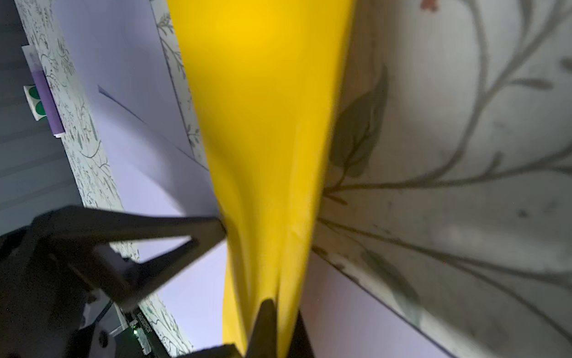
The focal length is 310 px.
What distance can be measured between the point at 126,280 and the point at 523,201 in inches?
6.66

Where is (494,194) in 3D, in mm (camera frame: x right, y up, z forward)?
(44, -3, 66)

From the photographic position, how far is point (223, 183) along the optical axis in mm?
141

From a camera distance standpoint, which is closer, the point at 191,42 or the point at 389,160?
the point at 389,160

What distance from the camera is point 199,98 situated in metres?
0.133

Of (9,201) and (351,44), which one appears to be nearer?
(351,44)

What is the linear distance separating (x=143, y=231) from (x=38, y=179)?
59.5 centimetres

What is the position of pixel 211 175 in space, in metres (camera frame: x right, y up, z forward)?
(-0.036, 0.002, 0.149)

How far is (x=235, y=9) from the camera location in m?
0.096

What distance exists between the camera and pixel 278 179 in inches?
4.18

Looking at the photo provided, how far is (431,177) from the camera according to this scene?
0.246ft

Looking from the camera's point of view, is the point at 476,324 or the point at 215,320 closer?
the point at 476,324

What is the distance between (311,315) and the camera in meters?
0.135

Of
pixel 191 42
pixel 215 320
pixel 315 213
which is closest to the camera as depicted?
pixel 315 213

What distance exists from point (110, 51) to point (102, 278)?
0.140 metres

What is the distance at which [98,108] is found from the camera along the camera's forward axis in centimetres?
27.9

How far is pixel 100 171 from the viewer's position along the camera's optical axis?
1.219ft

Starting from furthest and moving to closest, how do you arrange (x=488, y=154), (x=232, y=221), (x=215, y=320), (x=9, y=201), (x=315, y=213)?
(x=9, y=201)
(x=215, y=320)
(x=232, y=221)
(x=315, y=213)
(x=488, y=154)

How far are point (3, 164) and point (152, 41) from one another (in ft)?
1.895

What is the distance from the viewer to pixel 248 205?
12.8 centimetres

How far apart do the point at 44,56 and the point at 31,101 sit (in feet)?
0.317

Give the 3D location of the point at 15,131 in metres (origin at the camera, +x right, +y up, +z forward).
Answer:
(-0.480, 0.080, 0.533)

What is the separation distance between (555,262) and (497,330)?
0.023m
